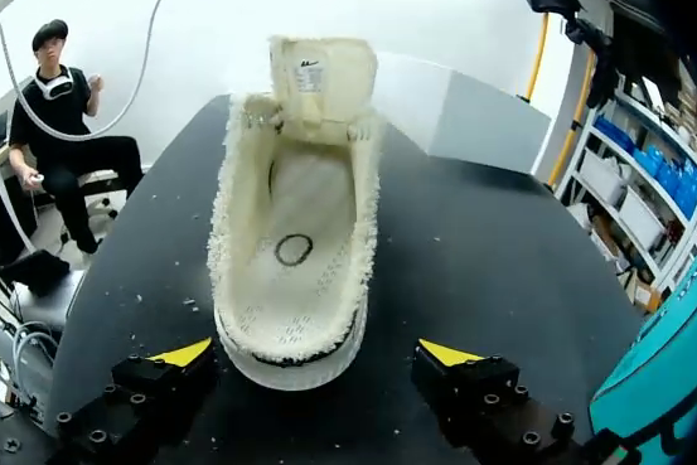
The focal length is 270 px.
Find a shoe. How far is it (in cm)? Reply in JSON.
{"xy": [295, 208], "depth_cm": 20.7}
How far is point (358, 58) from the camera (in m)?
0.147
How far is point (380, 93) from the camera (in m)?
0.464
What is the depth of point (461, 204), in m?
0.264
